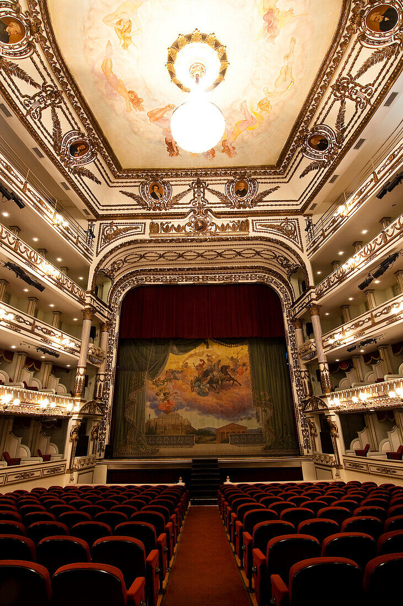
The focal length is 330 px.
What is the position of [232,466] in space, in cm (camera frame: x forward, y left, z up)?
(1388, -128, -681)

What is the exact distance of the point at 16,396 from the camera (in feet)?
32.9

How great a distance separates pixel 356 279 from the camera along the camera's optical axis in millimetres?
12461

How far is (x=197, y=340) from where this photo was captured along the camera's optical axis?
18875 millimetres

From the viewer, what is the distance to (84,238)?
15102 millimetres

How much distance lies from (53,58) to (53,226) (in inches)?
207

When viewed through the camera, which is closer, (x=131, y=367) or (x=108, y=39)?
(x=108, y=39)

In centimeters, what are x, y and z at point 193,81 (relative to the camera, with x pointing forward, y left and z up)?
(1156, 27, 766)

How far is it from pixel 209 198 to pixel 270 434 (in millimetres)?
12106

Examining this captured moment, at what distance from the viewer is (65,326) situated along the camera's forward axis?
16.8 meters

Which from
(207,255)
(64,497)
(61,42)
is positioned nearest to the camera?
(64,497)

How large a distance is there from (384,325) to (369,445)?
18.6ft

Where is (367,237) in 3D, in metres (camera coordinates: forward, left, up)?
(13.83, -6.87, 2.70)

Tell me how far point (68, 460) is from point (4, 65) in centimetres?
1296

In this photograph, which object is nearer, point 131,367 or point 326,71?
point 326,71

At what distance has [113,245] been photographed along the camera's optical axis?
618 inches

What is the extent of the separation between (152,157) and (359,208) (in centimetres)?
888

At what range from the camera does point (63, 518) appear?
12.9ft

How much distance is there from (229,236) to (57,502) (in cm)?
1274

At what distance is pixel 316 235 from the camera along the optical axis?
14734mm

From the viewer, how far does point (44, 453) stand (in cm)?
1427

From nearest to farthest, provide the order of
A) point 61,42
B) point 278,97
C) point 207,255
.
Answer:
point 61,42 < point 278,97 < point 207,255

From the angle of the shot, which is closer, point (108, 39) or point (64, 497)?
point (64, 497)
